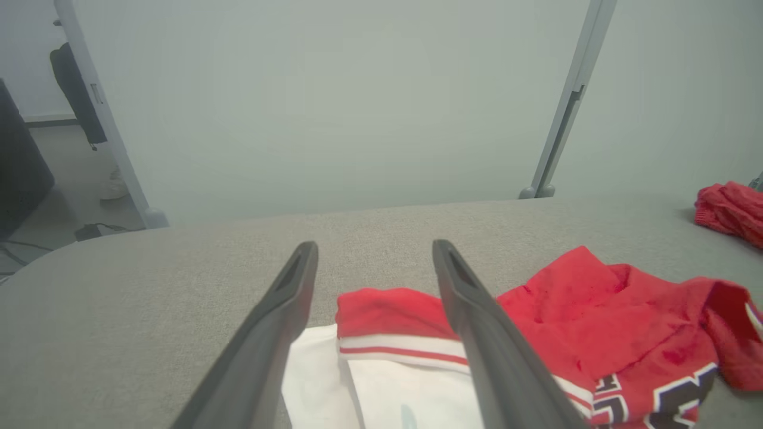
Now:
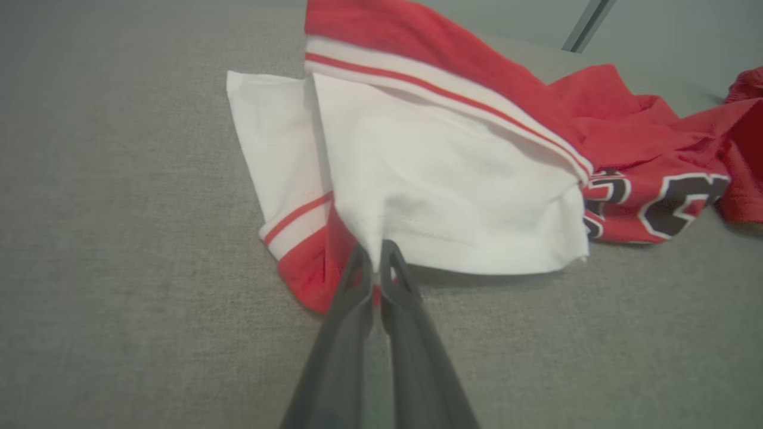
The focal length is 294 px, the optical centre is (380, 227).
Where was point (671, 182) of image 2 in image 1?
[661, 395]
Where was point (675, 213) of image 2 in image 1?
[675, 419]
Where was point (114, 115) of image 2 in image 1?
[185, 404]
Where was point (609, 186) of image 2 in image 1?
[608, 410]
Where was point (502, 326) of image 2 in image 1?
out of view
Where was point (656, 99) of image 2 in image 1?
[630, 269]
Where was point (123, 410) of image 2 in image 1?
out of view
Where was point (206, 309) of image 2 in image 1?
out of view
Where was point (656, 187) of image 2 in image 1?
[649, 404]
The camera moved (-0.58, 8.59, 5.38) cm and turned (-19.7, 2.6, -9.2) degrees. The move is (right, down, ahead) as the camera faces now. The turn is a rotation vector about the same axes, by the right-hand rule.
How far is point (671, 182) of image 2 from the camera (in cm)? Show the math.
Match in image 1: (661, 395)
Lens distortion: too large to triangulate
Estimated depth ≈ 14.6 cm
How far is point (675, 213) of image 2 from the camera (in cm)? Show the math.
Match in image 1: (675, 419)
Lens distortion: too large to triangulate
Estimated depth ≈ 15.2 cm
